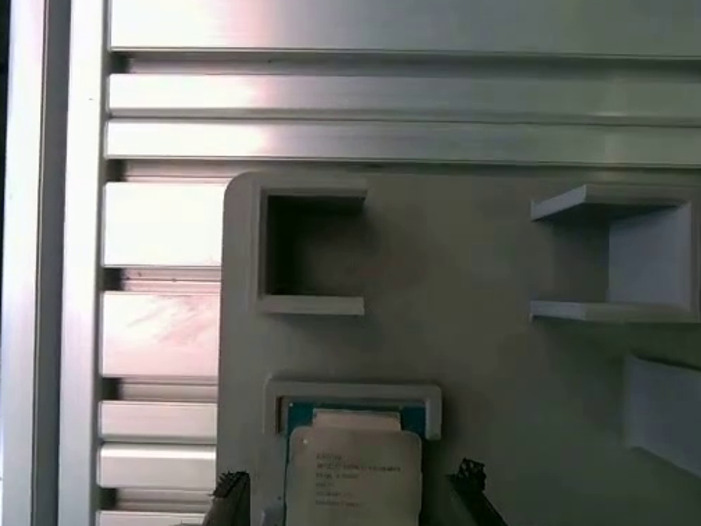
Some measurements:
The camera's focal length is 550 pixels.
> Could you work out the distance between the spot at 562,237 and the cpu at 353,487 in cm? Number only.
11.0
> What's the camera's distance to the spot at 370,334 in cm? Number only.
19.2
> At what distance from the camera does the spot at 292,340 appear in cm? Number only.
19.0
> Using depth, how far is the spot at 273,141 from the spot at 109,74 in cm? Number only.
6.6
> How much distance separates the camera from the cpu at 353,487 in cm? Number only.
17.4
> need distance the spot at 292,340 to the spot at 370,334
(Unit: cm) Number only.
2.7
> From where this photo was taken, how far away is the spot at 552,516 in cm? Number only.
19.3
